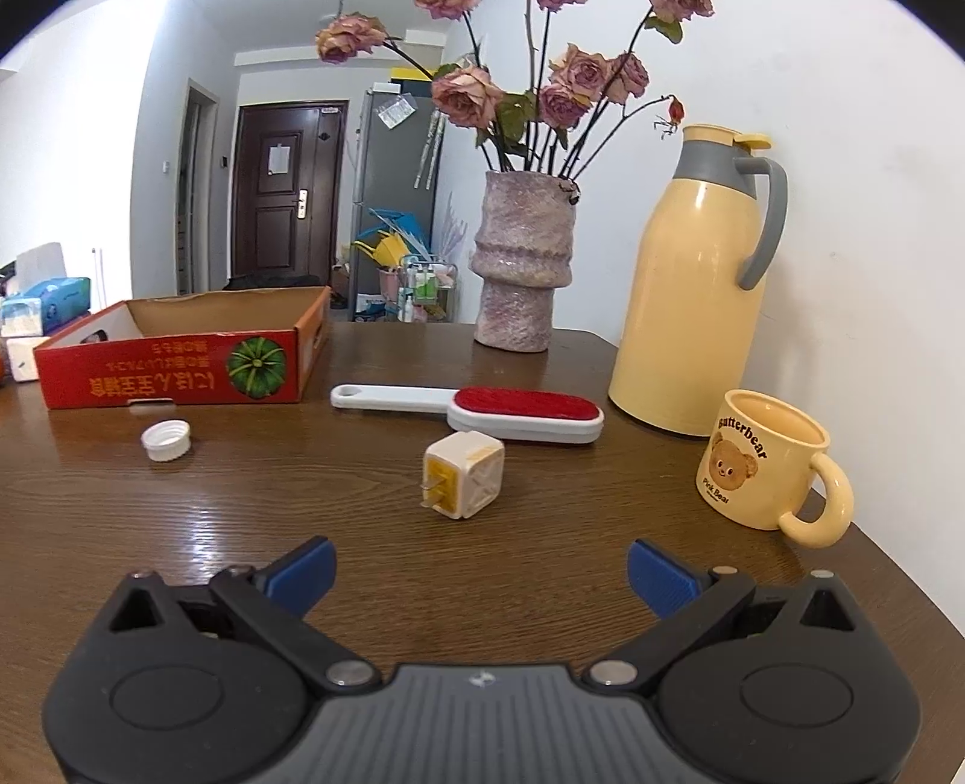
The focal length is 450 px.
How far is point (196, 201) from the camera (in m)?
2.98
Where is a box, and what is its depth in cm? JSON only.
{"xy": [175, 368], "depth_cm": 33.9}
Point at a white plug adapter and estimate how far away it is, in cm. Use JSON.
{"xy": [462, 477], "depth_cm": 25.5}
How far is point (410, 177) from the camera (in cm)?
262.7
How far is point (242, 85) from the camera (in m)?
3.00
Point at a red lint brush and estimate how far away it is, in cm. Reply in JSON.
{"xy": [483, 407], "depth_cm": 35.5}
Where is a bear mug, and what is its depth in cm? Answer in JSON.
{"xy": [766, 465], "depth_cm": 26.6}
